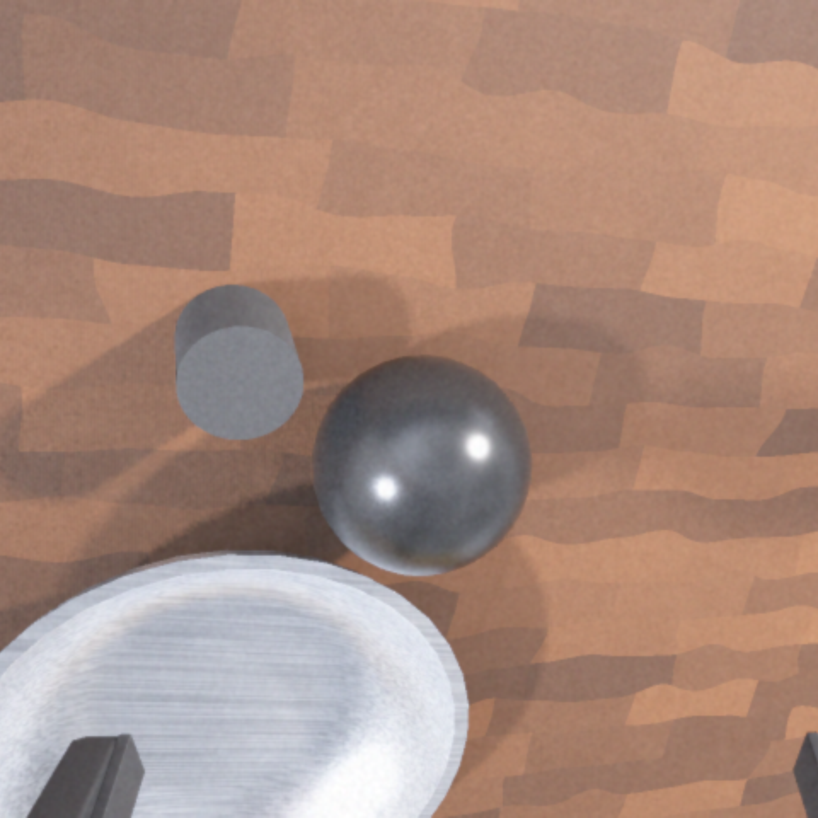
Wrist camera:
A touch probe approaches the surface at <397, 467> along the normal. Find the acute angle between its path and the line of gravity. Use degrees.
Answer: about 37°
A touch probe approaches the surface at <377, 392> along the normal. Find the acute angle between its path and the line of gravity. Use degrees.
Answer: about 79°
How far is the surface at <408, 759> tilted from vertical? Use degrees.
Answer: about 37°
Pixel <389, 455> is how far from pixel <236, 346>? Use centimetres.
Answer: about 3.0 centimeters
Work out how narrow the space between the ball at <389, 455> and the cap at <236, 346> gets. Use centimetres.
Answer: about 0.6 centimeters
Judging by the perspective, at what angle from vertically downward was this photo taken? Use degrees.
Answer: about 29°
